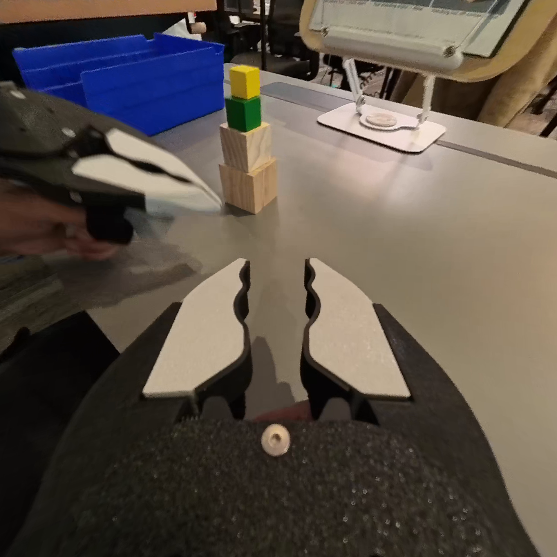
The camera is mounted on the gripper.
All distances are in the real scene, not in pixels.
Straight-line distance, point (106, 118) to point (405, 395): 0.26 m.
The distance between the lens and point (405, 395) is 0.06 m.
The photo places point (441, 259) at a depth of 0.26 m.
